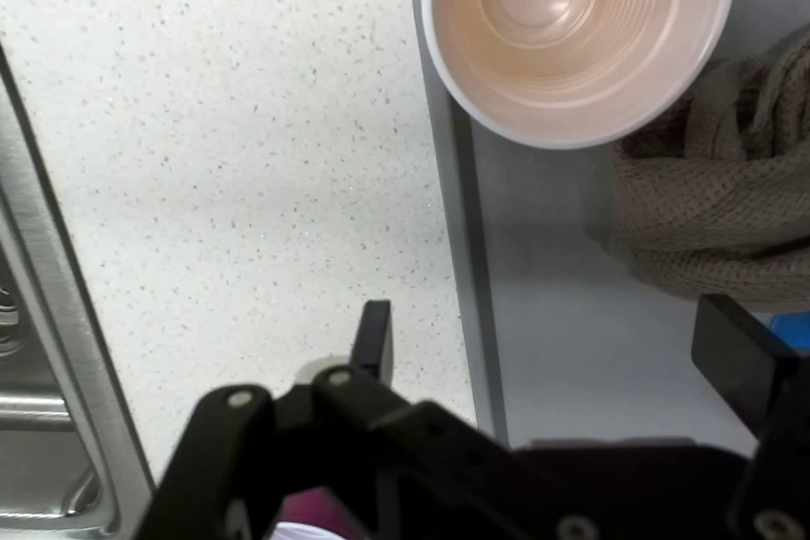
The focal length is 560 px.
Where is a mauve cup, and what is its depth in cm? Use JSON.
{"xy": [568, 60], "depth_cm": 26.0}
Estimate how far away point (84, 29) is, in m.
0.296
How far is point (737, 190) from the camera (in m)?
0.234
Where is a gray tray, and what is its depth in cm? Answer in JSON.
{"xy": [578, 336], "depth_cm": 37.7}
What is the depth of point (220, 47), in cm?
29.8
